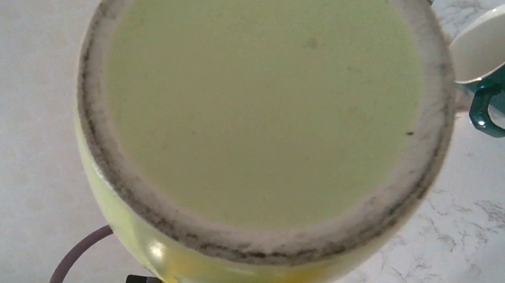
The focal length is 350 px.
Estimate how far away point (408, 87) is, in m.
0.064
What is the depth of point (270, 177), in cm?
6.1
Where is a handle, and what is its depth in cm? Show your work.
Location: (480, 116)
Opposite edges: (484, 87), (487, 134)
Apparent size = sqrt((487 - 484)**2 + (134 - 87)**2) = 47 px
True size ~ 4.4 cm
Distance = focal length * true size / apparent size = 350 * 4.4 / 47 = 32.8 cm
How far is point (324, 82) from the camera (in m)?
0.064
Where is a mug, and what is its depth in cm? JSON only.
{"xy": [478, 49], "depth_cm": 34.2}
